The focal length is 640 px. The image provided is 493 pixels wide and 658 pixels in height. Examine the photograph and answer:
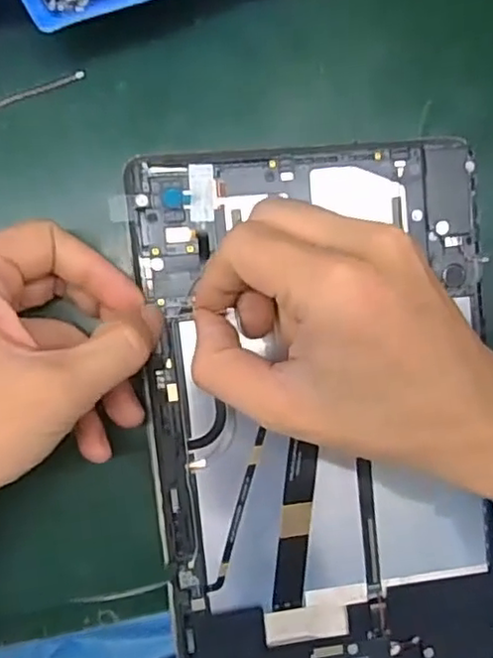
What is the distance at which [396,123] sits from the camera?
1.025 ft

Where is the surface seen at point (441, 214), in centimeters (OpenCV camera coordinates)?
(8.7, -5.0, 28.5)

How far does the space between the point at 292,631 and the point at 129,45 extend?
27.3cm

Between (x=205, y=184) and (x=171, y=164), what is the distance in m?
0.02

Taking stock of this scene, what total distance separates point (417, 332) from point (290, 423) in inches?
2.26

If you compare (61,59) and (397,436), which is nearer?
(397,436)

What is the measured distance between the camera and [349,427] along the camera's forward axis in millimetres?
226

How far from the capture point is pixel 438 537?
33.9cm

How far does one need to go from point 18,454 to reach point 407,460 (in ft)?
0.45

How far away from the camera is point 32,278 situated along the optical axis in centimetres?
26.2

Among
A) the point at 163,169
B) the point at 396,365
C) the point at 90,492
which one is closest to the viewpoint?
the point at 396,365

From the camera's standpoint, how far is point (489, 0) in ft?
1.01

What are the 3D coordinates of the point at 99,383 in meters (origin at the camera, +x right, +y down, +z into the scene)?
(-0.053, 0.020, 0.239)

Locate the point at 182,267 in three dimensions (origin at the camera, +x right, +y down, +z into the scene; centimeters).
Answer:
(-2.7, -2.6, 27.9)

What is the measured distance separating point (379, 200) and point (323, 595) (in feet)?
0.59

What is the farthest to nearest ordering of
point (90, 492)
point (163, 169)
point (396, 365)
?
1. point (90, 492)
2. point (163, 169)
3. point (396, 365)

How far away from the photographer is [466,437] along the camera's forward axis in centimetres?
22.0

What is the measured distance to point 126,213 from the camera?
282mm

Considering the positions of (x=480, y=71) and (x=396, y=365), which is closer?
(x=396, y=365)

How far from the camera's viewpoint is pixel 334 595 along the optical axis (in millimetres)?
286

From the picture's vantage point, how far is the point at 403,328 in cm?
20.8

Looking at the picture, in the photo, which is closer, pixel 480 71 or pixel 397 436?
pixel 397 436

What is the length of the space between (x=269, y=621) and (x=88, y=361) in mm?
145
